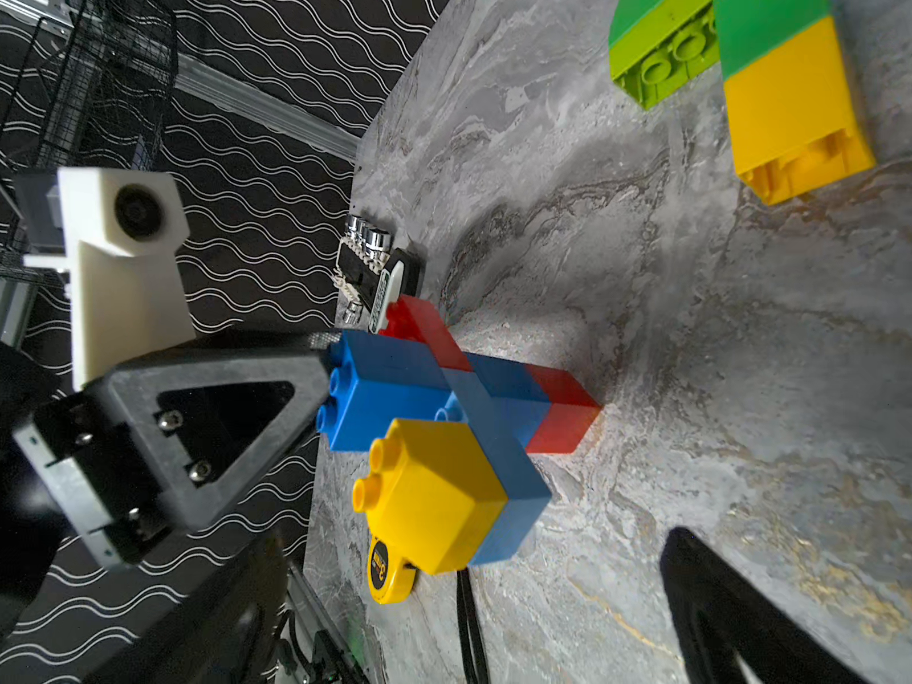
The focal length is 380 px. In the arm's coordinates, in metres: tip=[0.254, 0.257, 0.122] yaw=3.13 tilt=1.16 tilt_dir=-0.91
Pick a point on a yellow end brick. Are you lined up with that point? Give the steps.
Yellow end brick: at (796, 131)
Spot straight below the gripper: (705, 526)
Error right in the image ~ 0.066 m
Error up in the image ~ 0.117 m
Image right, in the arm's axes = (cos(yaw), sin(yaw)) = (cos(3.13), sin(3.13)) = (-1.000, 0.012)
Image up, in the arm's axes = (-sin(yaw), cos(yaw)) = (-0.012, -1.000)
Move = error right * image right + error up * image up = 0.066 * (-1.000, 0.012) + 0.117 * (-0.012, -1.000) = (-0.067, -0.116) m
New position = tip + move = (0.254, 0.257) + (-0.067, -0.116) = (0.187, 0.141) m
Length of the move = sqrt((-0.067)**2 + (-0.116)**2) = 0.134 m
Lined up (within 0.02 m)? 0.134 >= 0.02, so no
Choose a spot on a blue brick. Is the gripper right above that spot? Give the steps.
Blue brick: at (389, 383)
Spot straight below the gripper: (705, 526)
Error right in the image ~ -0.045 m
Error up in the image ~ 0.046 m
Image right, in the arm's axes = (cos(yaw), sin(yaw)) = (cos(3.13), sin(3.13)) = (-1.000, 0.012)
Image up, in the arm's axes = (-sin(yaw), cos(yaw)) = (-0.012, -1.000)
Move = error right * image right + error up * image up = -0.045 * (-1.000, 0.012) + 0.046 * (-0.012, -1.000) = (0.044, -0.047) m
New position = tip + move = (0.254, 0.257) + (0.044, -0.047) = (0.298, 0.210) m
Length of the move = sqrt(0.044**2 + (-0.047)**2) = 0.064 m
Lined up (within 0.02 m)? 0.064 >= 0.02, so no
